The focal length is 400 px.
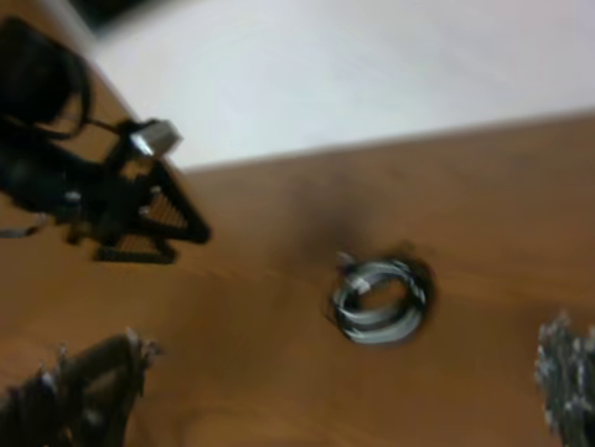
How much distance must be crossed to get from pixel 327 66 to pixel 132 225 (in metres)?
0.52

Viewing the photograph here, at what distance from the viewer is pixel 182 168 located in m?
1.16

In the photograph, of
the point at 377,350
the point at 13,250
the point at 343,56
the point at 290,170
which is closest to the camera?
the point at 377,350

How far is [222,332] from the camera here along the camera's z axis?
0.57 m

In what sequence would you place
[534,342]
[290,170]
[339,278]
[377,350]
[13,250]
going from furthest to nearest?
1. [13,250]
2. [290,170]
3. [339,278]
4. [377,350]
5. [534,342]

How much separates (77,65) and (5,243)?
0.70 metres

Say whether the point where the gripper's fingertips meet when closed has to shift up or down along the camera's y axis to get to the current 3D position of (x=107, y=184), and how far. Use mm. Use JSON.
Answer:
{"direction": "up", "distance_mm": 65}

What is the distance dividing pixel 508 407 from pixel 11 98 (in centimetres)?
47.0

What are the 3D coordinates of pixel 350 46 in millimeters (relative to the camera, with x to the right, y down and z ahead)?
(89, -296, 666)

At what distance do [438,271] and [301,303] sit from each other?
0.18 meters

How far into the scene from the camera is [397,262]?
0.48 metres

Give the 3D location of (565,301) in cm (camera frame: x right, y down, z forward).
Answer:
(25.7, 7.5, 36.3)

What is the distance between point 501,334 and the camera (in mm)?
373

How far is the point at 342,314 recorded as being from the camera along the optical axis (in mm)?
476

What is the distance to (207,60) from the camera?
2.760ft

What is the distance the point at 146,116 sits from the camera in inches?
42.34

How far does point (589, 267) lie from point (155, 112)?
3.238 ft

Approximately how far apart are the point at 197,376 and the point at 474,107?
58.1cm

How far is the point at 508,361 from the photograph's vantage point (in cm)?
35.1

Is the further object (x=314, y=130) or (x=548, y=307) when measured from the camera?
(x=314, y=130)

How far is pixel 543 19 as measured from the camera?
0.50m

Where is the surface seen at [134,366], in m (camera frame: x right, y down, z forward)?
(-0.036, 0.032, 0.094)

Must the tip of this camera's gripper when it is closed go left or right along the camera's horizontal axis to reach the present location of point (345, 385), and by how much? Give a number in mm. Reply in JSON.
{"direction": "right", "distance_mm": 43}

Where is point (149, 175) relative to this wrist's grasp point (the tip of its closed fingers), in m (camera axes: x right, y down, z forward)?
(-0.124, -0.072, 0.234)

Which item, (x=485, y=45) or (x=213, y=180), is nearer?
(x=485, y=45)

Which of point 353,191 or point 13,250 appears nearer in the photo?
point 353,191

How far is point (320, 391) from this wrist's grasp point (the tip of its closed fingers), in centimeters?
36.4
